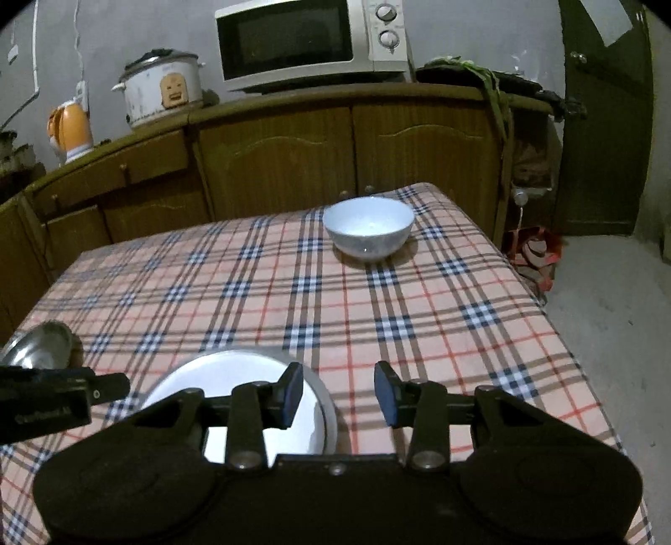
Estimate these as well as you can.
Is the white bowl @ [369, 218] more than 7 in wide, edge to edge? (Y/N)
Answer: N
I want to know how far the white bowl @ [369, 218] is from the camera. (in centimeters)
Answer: About 47.6 cm from the camera.
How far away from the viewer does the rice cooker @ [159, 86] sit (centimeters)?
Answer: It's 66.1 cm away.
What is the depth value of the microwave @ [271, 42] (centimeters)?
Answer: Looks like 56.4 cm.
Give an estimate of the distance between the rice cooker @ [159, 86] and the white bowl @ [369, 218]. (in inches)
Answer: roughly 30.9 in
